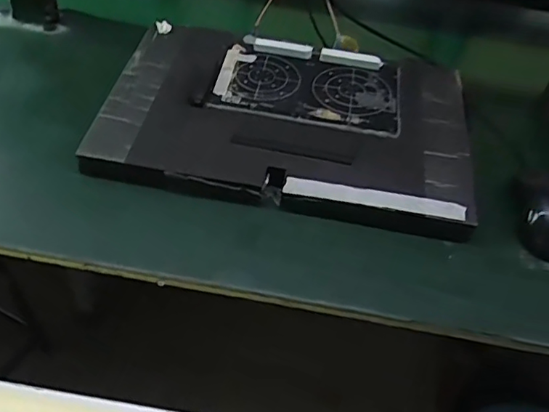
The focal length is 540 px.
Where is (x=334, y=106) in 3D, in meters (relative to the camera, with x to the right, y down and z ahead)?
(0.067, -0.111, 0.600)

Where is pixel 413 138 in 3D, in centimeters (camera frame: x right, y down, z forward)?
(14.9, -7.3, 58.0)

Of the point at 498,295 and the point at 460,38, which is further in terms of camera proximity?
the point at 460,38

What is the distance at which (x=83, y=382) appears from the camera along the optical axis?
1.148 metres

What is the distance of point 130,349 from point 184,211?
2.271ft

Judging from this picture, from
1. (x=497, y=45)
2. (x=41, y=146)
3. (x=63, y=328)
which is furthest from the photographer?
(x=63, y=328)

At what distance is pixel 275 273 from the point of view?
474mm

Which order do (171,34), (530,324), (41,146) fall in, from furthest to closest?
1. (171,34)
2. (41,146)
3. (530,324)

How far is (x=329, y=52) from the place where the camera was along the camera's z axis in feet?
2.134

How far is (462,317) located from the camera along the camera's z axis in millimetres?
460

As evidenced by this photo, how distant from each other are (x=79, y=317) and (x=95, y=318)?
0.105 ft

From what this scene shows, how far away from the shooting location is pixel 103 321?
1.078 metres

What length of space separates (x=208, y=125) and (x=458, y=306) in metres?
0.298

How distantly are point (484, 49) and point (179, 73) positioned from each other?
0.558 meters

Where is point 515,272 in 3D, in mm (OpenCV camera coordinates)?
(221, 61, 501)

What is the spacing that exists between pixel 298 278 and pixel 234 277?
0.056m

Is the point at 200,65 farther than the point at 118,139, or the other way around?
the point at 200,65

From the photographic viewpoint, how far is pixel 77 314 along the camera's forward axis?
1.066 metres

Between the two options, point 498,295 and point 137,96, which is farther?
point 137,96

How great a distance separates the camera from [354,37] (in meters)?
0.677

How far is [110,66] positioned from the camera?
648 millimetres

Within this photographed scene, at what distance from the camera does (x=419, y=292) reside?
0.474 meters

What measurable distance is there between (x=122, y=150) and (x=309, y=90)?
0.726ft
